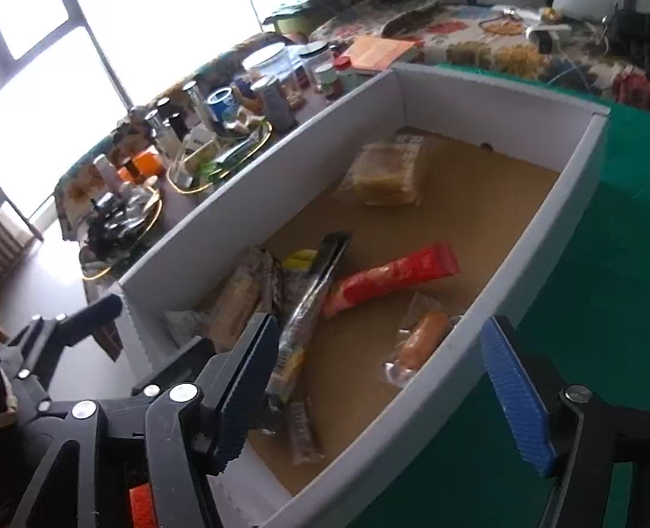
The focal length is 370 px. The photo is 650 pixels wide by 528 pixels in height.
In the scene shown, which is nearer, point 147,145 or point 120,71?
point 147,145

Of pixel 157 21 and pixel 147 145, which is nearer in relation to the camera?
pixel 147 145

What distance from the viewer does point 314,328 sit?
34.0 cm

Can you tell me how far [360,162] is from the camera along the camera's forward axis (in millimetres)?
430

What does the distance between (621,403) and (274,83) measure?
31.87 inches

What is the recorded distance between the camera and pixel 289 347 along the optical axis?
12.74 inches

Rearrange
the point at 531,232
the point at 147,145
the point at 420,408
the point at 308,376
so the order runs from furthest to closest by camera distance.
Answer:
1. the point at 147,145
2. the point at 308,376
3. the point at 531,232
4. the point at 420,408

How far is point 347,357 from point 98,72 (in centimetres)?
271.1

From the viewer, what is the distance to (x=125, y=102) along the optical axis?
218.6cm

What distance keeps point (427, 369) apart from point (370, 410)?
0.109m

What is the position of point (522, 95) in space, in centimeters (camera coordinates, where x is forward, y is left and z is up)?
(33.9, -22.2, 19.0)

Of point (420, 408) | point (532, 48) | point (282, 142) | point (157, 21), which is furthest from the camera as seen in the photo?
point (157, 21)

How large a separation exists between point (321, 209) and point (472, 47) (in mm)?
732

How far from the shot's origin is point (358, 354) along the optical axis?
326 millimetres

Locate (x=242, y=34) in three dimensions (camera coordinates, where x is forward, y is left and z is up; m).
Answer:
(2.544, 0.752, 1.865)

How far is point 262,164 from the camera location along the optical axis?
40.9cm

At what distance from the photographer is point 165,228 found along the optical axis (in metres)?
0.683

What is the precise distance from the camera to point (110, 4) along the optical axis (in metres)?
1.747

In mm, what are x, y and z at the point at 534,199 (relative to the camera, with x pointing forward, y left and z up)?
(357, -235, 69)

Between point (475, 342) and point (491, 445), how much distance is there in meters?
0.108

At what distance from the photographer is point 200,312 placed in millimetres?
423

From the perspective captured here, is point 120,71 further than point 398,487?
Yes

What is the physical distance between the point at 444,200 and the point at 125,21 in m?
2.719
